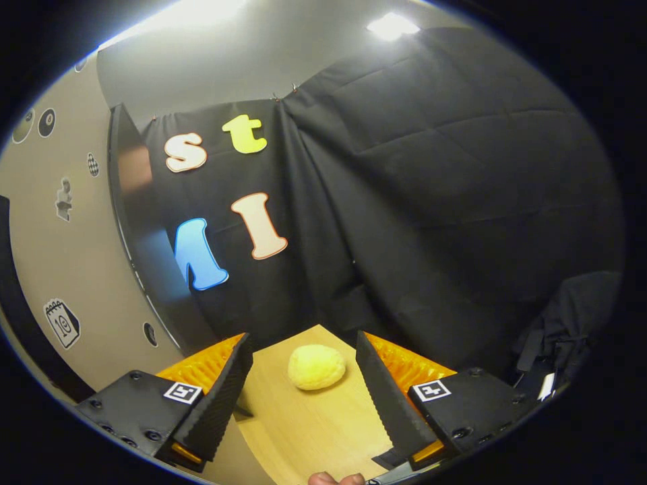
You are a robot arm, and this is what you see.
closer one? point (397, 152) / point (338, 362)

point (338, 362)

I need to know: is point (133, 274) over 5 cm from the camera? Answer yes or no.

yes

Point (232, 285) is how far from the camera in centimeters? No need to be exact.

approx. 31 cm

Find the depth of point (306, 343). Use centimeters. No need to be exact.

approx. 29 cm

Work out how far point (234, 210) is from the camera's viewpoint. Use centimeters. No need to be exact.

approx. 33 cm

